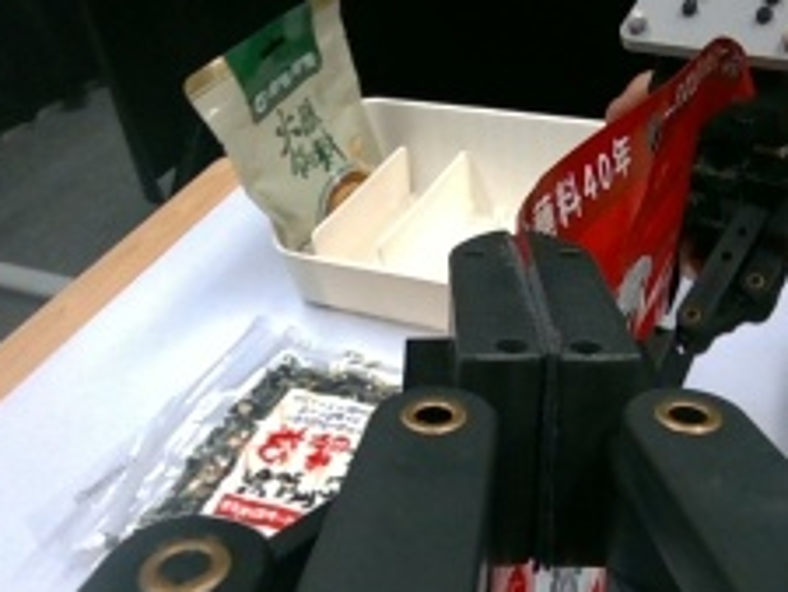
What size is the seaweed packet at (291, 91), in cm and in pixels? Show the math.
Real size ≈ 12.3 cm
Edges: (256, 34), (353, 188)
Size in the image = √((353 - 256)² + (188 - 34)²) = 182 px
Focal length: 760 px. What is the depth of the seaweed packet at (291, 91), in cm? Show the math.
Distance = focal length · real size / size in the image = 760 · 12.3 / 182 = 51.4 cm
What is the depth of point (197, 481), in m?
0.402
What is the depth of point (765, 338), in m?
0.469
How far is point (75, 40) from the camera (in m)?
2.454
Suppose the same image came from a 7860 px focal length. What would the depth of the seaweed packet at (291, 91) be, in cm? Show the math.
Distance = focal length · real size / size in the image = 7860 · 12.3 / 182 = 531.2 cm
